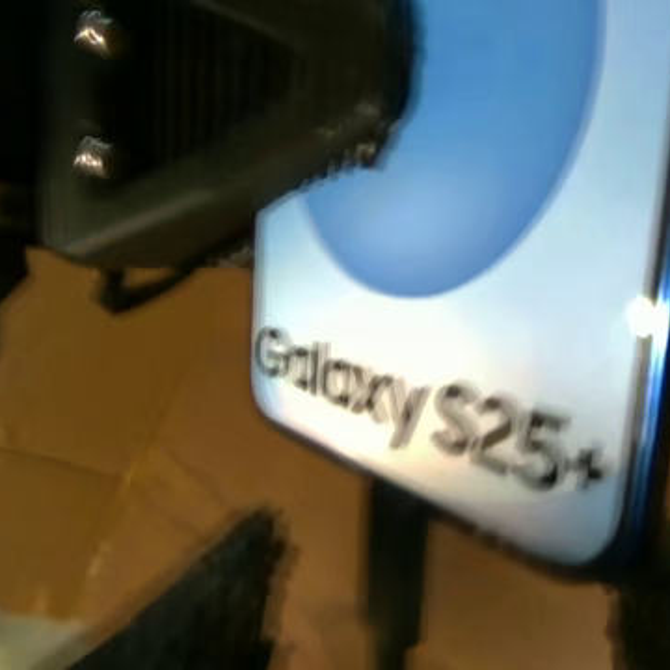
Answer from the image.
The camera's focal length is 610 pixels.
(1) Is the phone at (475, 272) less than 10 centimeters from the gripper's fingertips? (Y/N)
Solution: Y
